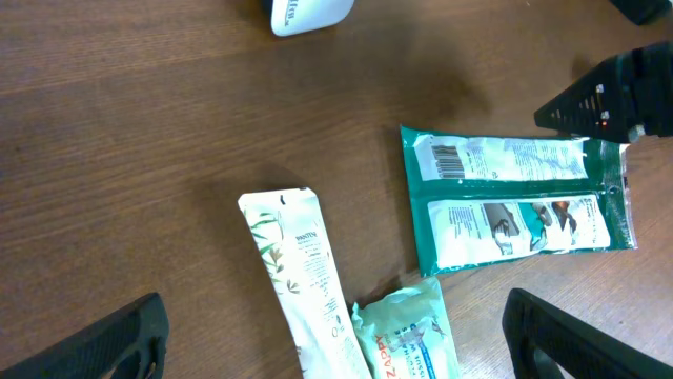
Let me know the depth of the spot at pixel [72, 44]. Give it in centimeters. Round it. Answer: 25 centimeters
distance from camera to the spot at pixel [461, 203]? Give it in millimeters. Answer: 312 millimeters
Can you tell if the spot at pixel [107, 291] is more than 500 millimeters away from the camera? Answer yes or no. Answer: No
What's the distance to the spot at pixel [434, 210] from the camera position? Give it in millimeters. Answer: 306 millimeters
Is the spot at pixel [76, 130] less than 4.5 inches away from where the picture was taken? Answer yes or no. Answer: No
